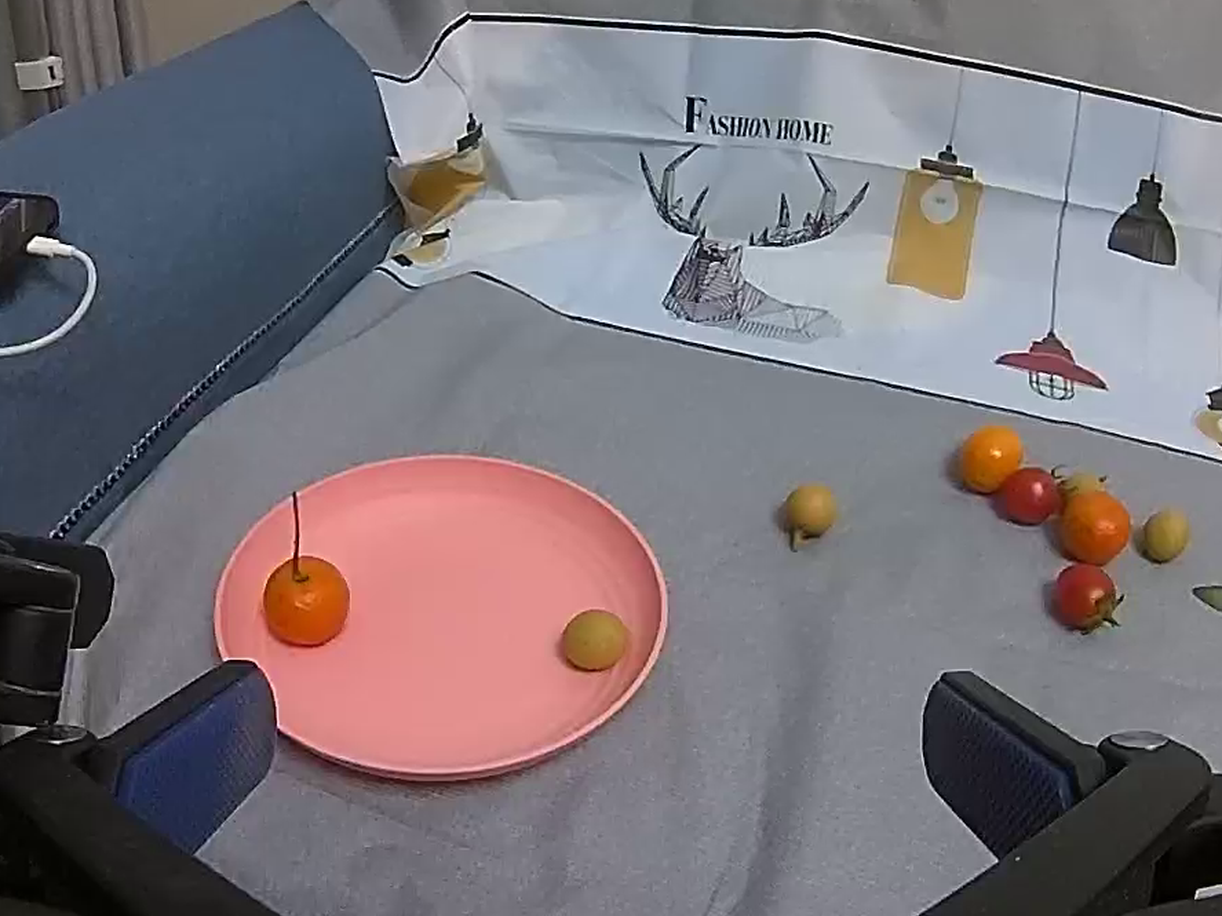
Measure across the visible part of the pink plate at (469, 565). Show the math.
Actual size ≈ 19.9 cm
Edge pixels: (215, 617), (666, 617)
Size in pixels = 666 − 215 = 451 px
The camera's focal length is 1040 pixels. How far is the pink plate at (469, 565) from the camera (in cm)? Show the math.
Depth = focal length × actual size / size in pixels = 1040 × 19.9 / 451 = 45.9 cm
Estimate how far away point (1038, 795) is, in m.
0.10
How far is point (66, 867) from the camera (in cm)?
6.9
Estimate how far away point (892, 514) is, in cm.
54.6
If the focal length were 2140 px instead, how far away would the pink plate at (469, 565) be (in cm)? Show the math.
Depth = focal length × actual size / size in pixels = 2140 × 19.9 / 451 = 94.4 cm
